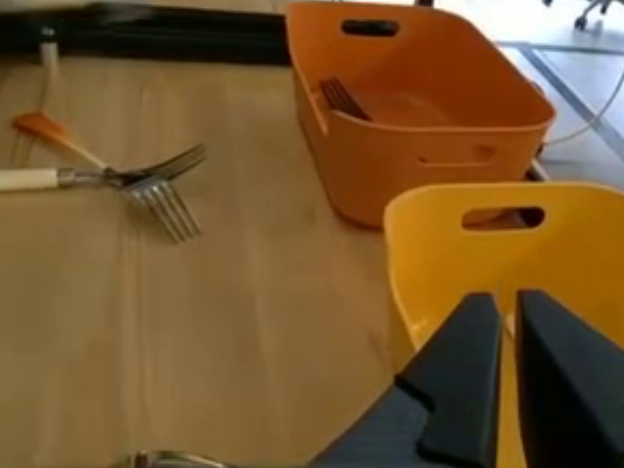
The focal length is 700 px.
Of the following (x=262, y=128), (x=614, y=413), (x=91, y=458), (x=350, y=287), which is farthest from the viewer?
(x=262, y=128)

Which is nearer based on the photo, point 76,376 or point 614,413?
point 614,413

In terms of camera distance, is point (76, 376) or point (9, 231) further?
point (9, 231)

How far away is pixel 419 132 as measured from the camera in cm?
38.3

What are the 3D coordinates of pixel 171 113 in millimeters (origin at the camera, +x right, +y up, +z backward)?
(-99, 89, -530)

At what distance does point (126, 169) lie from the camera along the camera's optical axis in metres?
0.47

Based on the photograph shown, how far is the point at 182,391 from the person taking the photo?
0.33 meters

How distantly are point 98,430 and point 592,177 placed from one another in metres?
2.28

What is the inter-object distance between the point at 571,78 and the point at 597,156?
704 millimetres

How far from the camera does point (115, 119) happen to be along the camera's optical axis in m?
0.52

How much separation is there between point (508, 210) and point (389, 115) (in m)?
0.22

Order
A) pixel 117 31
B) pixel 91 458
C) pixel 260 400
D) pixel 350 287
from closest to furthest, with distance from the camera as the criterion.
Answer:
pixel 91 458, pixel 260 400, pixel 350 287, pixel 117 31

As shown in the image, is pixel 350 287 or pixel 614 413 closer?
pixel 614 413

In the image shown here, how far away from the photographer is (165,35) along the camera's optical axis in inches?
23.93

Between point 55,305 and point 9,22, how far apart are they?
11.93 inches

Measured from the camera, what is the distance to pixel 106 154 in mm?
479

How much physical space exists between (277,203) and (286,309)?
9.7 cm

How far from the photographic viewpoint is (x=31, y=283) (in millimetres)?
375

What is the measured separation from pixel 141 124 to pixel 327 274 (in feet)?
0.65

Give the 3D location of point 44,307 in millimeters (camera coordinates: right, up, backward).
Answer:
(-125, -35, -363)

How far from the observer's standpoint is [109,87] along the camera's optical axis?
55.4 centimetres

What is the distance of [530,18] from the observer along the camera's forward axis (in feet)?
11.71

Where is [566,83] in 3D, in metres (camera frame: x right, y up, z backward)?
(1.132, 0.674, -2.945)
